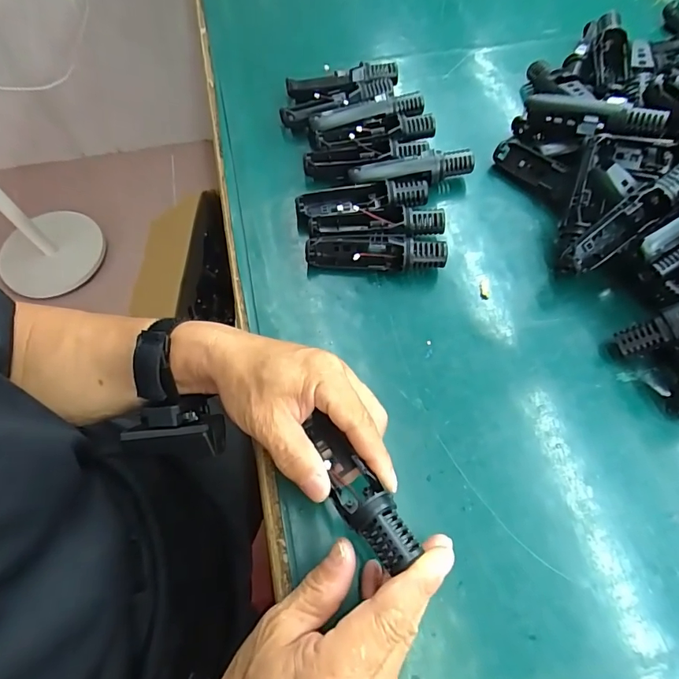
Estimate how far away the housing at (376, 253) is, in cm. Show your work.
Edge pixels: (305, 253), (448, 253)
Actual size ≈ 12.6 cm
Size in the image = 448 - 305 = 143 px
Focal length ≈ 450 px
Distance = focal length · actual size / size in the image = 450 · 12.6 / 143 = 39.7 cm
